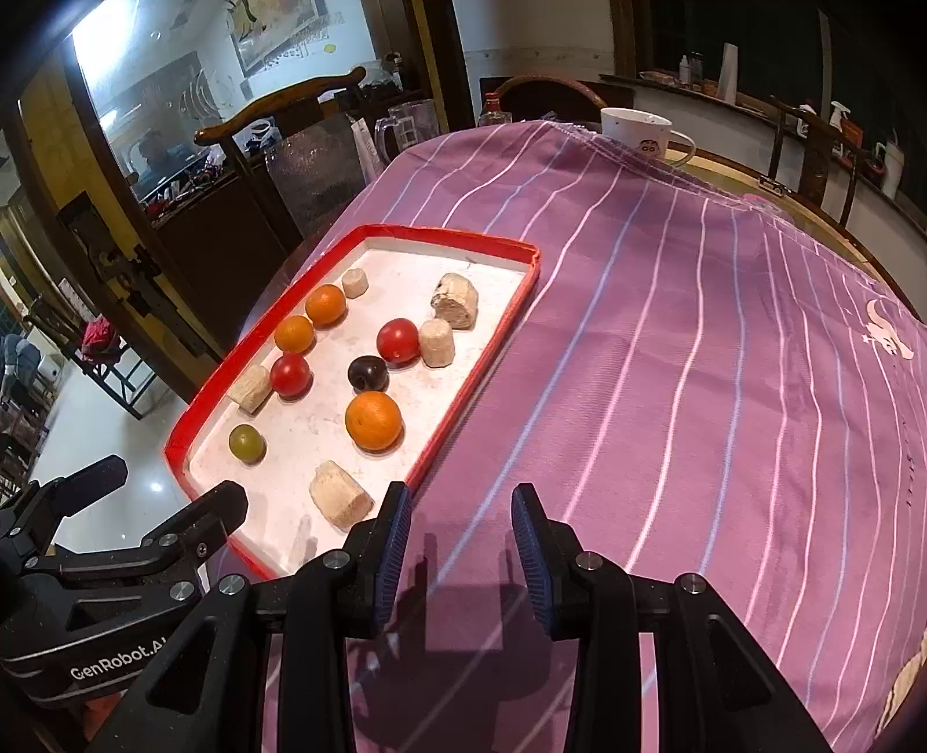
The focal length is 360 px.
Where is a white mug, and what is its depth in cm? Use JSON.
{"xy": [645, 131], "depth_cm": 31.3}
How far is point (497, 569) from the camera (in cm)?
16.8
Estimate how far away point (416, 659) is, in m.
0.145
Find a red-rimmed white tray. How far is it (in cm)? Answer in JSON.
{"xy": [284, 532], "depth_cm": 19.4}
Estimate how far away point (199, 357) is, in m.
1.039
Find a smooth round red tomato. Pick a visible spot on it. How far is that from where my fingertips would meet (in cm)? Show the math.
Where the fingertips would meet: pixel (461, 496), depth ≈ 12.9 cm
Smooth round red tomato: pixel (397, 341), depth ≈ 23.7 cm
Ahead = object depth - fingertip depth = 23.7 - 12.9 = 10.8 cm
Right of the fingertips ≈ -4.2 cm
Down from the fingertips ≈ -7.5 cm
Total distance = sqrt(ahead^2 + right^2 + down^2) = sqrt(10.8^2 + (-4.2)^2 + (-7.5)^2) = 13.8 cm
